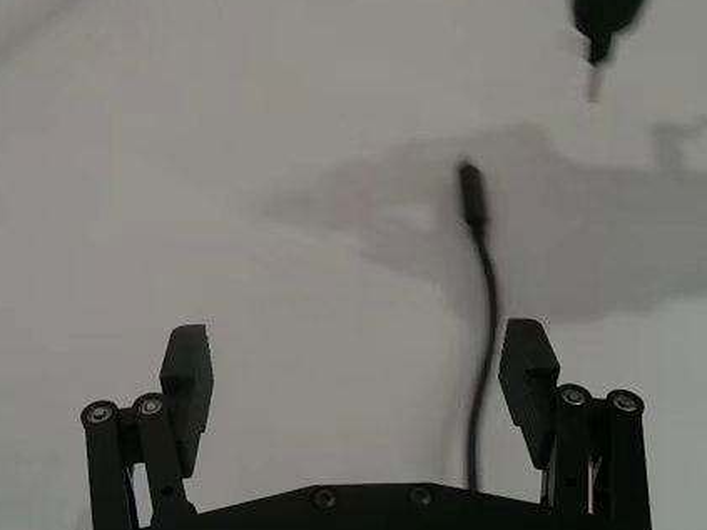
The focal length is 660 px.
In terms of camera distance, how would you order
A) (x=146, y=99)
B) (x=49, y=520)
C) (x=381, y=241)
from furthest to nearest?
(x=146, y=99)
(x=381, y=241)
(x=49, y=520)

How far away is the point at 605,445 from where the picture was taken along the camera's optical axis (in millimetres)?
145

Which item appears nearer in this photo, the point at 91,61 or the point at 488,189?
the point at 488,189

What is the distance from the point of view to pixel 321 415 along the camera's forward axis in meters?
0.271

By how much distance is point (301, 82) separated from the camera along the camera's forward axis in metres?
0.434

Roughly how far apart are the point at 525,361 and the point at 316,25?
0.374 meters

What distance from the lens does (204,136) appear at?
407mm

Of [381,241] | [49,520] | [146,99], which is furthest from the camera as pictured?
[146,99]

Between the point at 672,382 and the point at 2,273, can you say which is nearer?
the point at 672,382

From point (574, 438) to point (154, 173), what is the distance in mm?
307

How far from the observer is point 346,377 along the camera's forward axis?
285 mm

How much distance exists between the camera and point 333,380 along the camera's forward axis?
11.18 inches

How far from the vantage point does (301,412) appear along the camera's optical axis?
272 millimetres

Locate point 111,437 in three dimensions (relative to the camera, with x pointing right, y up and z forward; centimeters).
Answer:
(-5.4, -3.9, 14.4)

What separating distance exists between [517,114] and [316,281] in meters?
0.152

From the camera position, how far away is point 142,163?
0.393 metres

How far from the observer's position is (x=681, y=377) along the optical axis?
0.259m

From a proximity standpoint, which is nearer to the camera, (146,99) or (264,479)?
(264,479)

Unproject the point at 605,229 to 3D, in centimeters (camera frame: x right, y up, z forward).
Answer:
(11.7, 1.6, 31.1)

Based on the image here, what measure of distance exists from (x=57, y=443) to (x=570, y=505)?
0.219 m

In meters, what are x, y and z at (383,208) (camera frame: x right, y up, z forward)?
(0.016, 0.030, 0.351)

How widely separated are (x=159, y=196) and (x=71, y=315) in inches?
3.48

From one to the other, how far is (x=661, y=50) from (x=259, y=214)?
249 mm
